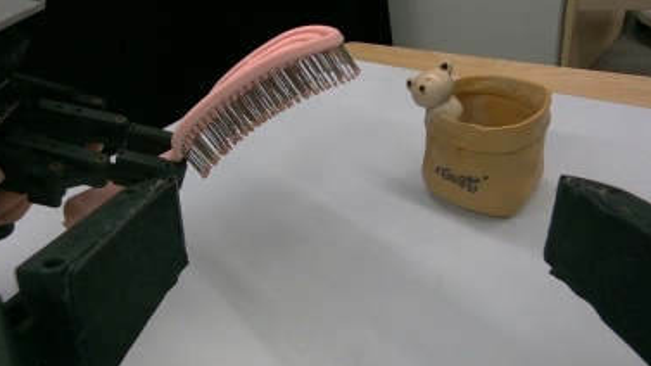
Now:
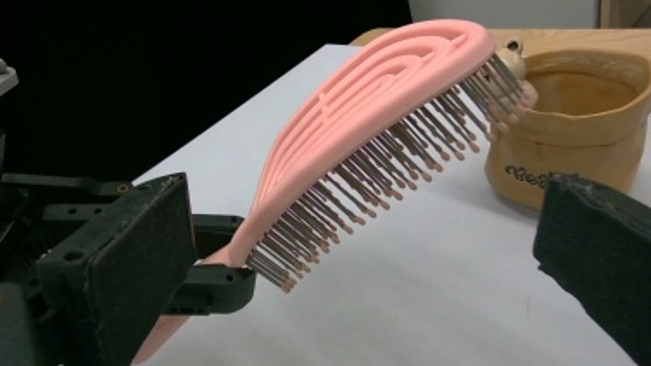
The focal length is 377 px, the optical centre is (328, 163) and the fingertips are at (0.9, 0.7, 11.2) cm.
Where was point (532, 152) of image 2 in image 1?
[455, 156]
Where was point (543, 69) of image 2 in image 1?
[473, 90]
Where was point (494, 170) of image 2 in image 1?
[428, 170]
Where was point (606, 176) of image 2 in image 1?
[511, 181]
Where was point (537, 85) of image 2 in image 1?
[466, 102]
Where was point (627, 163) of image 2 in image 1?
[526, 171]
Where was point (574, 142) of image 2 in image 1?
[484, 149]
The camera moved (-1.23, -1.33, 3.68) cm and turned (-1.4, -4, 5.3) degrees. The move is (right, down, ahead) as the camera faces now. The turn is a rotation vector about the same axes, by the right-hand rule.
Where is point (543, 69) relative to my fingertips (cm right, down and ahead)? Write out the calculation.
In image 1: (473, 90)
Lens distortion: small
Without the rotation = (473, 90) rotated by (1.4, 4, -5.3) degrees = (497, 63)
Shift in x = 497 - 543 = -46 px
Pixels from centre = 497 - 328 = 169 px
Depth = (focal length · move right - pixels from centre · move ahead) / shift = (377 · (-1.23) - 169 · 3.68) / (-46) = (-463.71 - 621.92) / (-46) = -1085.63 / (-46) = 23.6 cm
Right of the camera = (x - centre x) · depth / focal length = (543 - 328) · 23.6 / 377 = 13.5 cm
Down from the camera = (y - centre y) · depth / focal length = (69 - 163) · 23.6 / 377 = -5.9 cm
Offset = (right, down, depth) - fingertips = (13.5, -5.9, 23.6) - (0.9, 0.7, 11.2) = (12.6, -6.6, 12.4) cm
Between the fingers? no
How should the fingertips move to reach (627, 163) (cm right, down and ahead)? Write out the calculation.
In image 1: (526, 171)
Lens distortion: small
Without the rotation = (526, 171) rotated by (1.4, 4, -5.3) degrees = (560, 142)
Shift in x = 560 - 627 = -67 px
Pixels from centre = 560 - 328 = 232 px
Depth = (focal length · move right - pixels from centre · move ahead) / shift = (377 · (-1.23) - 232 · 3.68) / (-67) = (-463.71 - 853.76) / (-67) = -1317.47 / (-67) = 19.7 cm
Right of the camera ≈ 15.8 cm
Down from the camera ≈ 0.0 cm
Offset = (right, down, depth) - fingertips = (15.8, 0.0, 19.7) - (0.9, 0.7, 11.2) = (14.9, -0.7, 8.5) cm
Between the fingers? no
